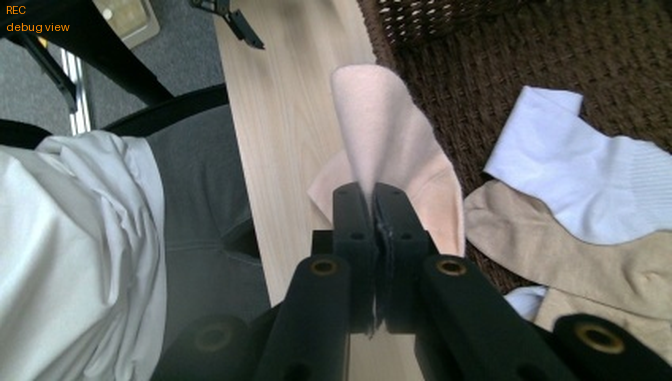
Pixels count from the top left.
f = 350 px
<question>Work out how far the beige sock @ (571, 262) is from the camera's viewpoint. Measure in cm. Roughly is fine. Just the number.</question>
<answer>26</answer>
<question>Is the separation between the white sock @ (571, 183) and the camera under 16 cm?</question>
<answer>no</answer>
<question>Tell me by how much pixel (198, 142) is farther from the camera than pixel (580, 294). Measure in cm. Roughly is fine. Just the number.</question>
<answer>21</answer>
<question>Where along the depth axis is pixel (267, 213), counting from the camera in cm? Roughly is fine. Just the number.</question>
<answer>35</answer>
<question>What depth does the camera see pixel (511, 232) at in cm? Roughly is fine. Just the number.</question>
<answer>28</answer>
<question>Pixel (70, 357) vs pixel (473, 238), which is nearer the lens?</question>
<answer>pixel (473, 238)</answer>
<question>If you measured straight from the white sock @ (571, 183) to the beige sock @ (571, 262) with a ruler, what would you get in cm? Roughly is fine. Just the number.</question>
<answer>6</answer>
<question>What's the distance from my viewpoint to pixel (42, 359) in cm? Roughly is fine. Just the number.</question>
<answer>32</answer>
